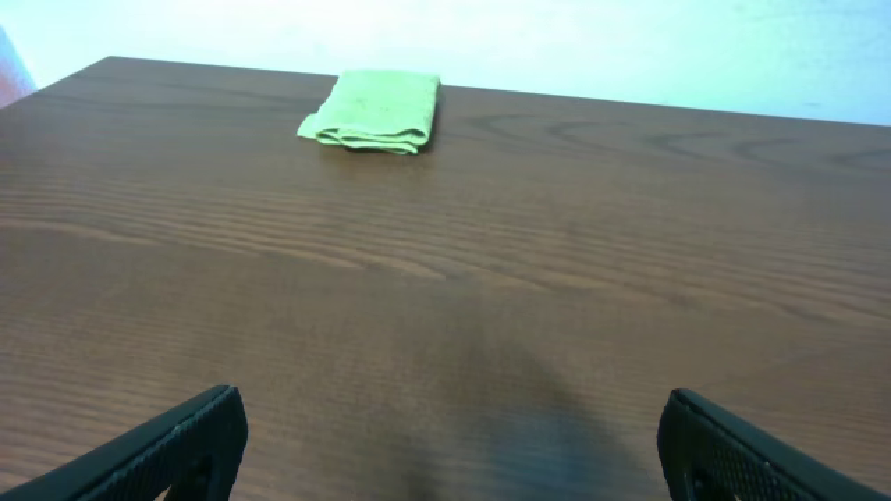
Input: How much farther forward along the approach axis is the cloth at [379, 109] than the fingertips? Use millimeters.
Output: approximately 407 mm
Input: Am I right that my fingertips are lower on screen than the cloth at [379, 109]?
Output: yes
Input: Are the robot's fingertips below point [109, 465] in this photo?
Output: no
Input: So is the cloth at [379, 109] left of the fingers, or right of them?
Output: left
